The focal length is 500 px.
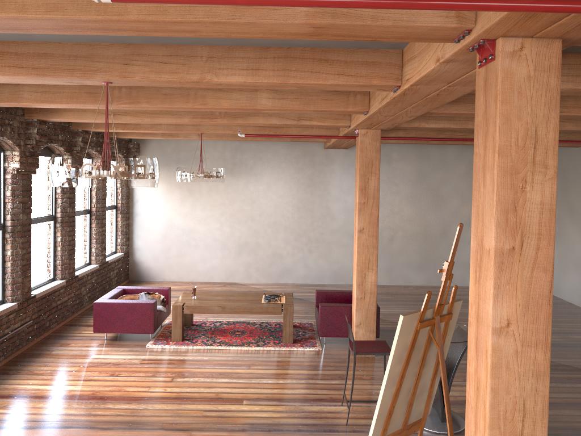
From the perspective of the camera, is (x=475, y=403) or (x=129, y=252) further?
(x=129, y=252)

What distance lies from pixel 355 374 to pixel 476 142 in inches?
173

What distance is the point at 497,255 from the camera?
2.36 meters

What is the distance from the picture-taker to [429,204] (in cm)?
1147

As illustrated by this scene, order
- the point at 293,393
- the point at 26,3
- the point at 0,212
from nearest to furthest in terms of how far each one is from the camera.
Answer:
the point at 26,3 → the point at 293,393 → the point at 0,212

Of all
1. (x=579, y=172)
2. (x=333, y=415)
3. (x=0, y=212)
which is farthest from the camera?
(x=579, y=172)

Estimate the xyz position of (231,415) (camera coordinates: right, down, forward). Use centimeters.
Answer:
(-60, 223, 507)

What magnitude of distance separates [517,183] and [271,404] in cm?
397

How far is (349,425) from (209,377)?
1.91 metres

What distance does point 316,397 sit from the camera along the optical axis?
553 centimetres

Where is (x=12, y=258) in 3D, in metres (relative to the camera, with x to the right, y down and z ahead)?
(-3.67, 0.84, 6.63)

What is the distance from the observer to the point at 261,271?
11.5 m

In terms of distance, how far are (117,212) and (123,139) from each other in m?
1.59

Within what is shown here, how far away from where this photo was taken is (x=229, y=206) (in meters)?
11.4

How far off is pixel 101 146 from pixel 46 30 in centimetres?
735

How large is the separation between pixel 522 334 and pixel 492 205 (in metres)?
0.63

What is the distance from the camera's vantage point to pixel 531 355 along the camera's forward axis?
2.38 meters

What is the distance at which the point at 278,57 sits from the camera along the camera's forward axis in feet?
12.4

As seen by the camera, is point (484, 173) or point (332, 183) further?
point (332, 183)

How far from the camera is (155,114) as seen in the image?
21.9 ft

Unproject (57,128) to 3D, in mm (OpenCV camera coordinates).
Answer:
(-3539, -1011, 7619)

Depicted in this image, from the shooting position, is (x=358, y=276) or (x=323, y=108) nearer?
(x=323, y=108)

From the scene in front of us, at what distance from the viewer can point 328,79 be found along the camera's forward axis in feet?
12.4
